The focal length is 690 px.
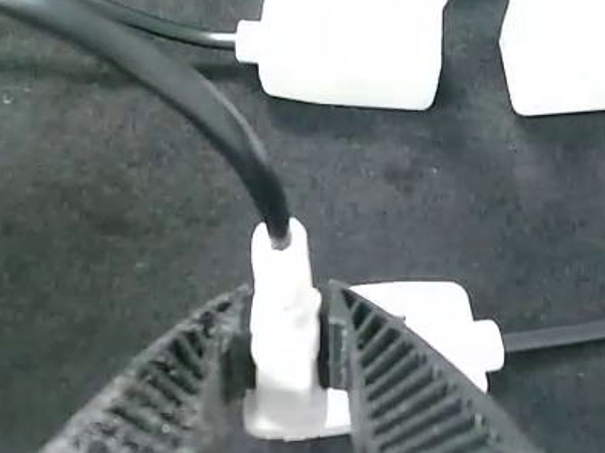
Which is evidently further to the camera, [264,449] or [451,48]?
[451,48]

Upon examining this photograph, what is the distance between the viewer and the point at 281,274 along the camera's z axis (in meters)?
0.107

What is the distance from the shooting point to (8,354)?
0.568 ft

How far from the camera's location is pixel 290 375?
0.115 meters

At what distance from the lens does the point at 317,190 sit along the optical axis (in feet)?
0.608

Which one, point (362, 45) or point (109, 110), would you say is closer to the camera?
point (362, 45)

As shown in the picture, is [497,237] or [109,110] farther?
[109,110]

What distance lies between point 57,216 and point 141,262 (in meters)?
0.027

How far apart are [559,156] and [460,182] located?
2.8 centimetres

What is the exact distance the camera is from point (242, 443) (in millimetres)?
161

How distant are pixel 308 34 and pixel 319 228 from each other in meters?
0.051

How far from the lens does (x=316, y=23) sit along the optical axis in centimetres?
18.3

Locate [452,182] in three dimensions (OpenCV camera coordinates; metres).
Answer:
(0.040, -0.012, 0.184)

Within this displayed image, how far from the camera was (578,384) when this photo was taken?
16.1 centimetres

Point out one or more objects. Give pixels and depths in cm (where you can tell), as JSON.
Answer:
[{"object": "black cord", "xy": [256, 170]}, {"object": "white rectangular outlet socket block", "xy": [429, 320], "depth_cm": 13.7}]

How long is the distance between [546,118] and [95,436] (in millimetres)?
148

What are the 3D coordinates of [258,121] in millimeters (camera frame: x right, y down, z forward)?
(-12, -29, 196)

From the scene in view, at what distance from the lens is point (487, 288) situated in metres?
0.171
